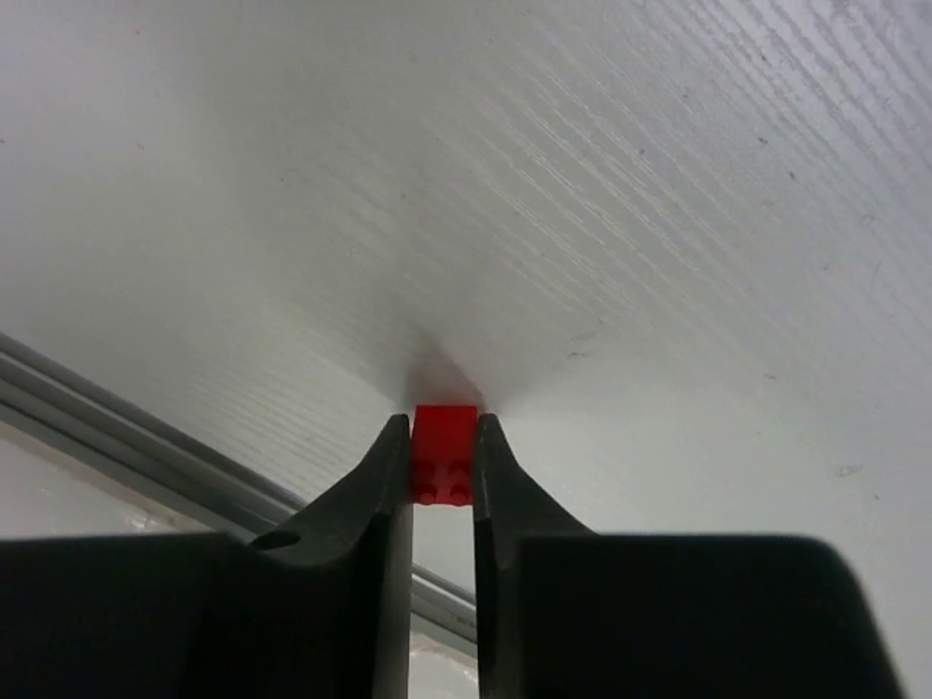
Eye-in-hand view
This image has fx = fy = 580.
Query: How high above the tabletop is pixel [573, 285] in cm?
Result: 0.0
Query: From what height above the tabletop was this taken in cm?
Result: 11.8
